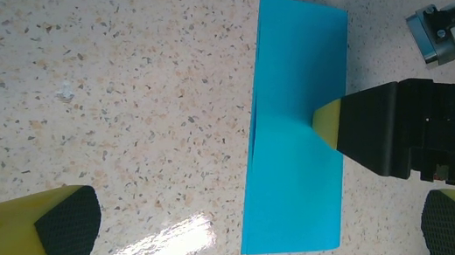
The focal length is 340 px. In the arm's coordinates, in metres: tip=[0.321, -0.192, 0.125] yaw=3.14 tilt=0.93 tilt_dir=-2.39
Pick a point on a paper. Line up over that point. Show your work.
Paper: at (294, 148)
Going straight down, the gripper lands at: (106, 161)
Gap right in the picture ≈ 0.138 m
Gap up in the picture ≈ -0.002 m
Picture right, in the arm's axes = (cos(yaw), sin(yaw)) = (cos(3.14), sin(3.14)) = (-1.000, 0.002)
Picture up, in the arm's axes = (-sin(yaw), cos(yaw)) = (-0.002, -1.000)
Move = gap right × picture right + gap up × picture up = 0.138 × (-1.000, 0.002) + (-0.002) × (-0.002, -1.000) = (-0.138, 0.002) m
Target = tip + move = (0.321, -0.192) + (-0.138, 0.002) = (0.183, -0.190) m
Length of the move = √((-0.138)² + 0.002²) = 0.138 m
Already lined up (within 0.02 m)? 0.138 ≥ 0.02, so no
